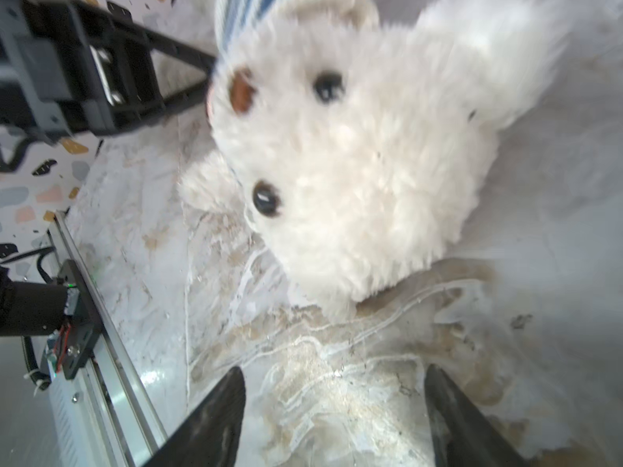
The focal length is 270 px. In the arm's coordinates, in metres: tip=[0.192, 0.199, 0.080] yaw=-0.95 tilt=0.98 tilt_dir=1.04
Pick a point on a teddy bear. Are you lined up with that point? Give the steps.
Teddy bear: at (357, 113)
Going straight down, the gripper lands at: (393, 367)
Error right in the image ≈ 0.027 m, after correcting for the viewing angle (in raw pixels, the point is left of the landing spot)
Error up in the image ≈ 0.079 m
Image right, in the arm's axes = (cos(yaw), sin(yaw)) = (cos(-0.95), sin(-0.95)) = (0.582, -0.813)
Image up, in the arm's axes = (-sin(yaw), cos(yaw)) = (0.813, 0.582)
Move = error right × image right + error up × image up = 0.027 × (0.582, -0.813) + 0.079 × (0.813, 0.582) = (0.080, 0.024) m
Target = tip + move = (0.192, 0.199) + (0.080, 0.024) = (0.272, 0.223) m
Length of the move = √(0.080² + 0.024²) = 0.084 m
Lined up (within 0.02 m)? 0.084 ≥ 0.02, so no
